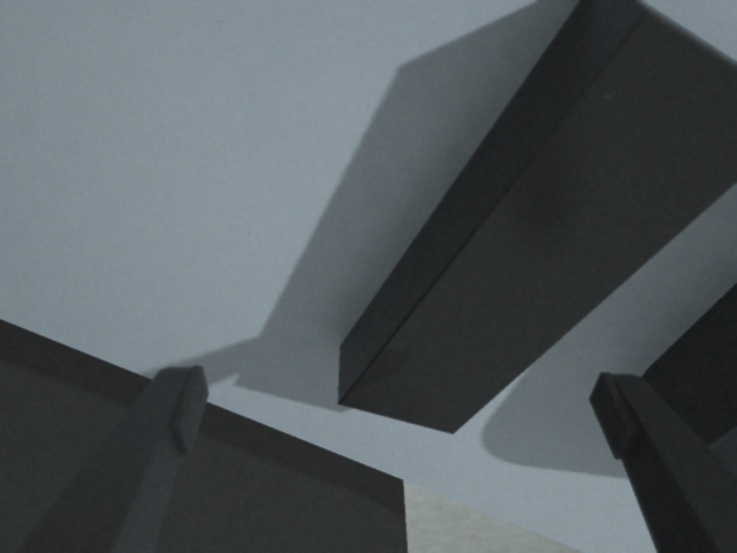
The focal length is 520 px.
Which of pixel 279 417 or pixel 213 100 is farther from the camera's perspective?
pixel 279 417

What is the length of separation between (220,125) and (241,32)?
0.077 ft

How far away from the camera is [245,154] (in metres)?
0.135

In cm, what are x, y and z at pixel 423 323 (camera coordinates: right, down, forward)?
(1.5, 1.3, 14.2)

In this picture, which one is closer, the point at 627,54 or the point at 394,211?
the point at 627,54

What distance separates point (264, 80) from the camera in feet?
0.399

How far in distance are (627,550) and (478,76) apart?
33.2 cm

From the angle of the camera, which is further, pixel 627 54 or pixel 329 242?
pixel 329 242

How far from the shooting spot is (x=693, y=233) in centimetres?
15.4

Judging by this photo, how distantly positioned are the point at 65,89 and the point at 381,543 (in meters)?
0.672

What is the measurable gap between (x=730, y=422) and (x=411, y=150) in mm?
131

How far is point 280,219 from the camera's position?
149mm

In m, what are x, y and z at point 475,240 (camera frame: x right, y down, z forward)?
(0.025, -0.009, 0.122)

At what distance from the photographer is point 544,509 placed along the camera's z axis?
0.286m

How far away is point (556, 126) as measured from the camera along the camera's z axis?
103mm

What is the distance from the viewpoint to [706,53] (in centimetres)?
9.3

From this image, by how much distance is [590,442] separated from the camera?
0.237m
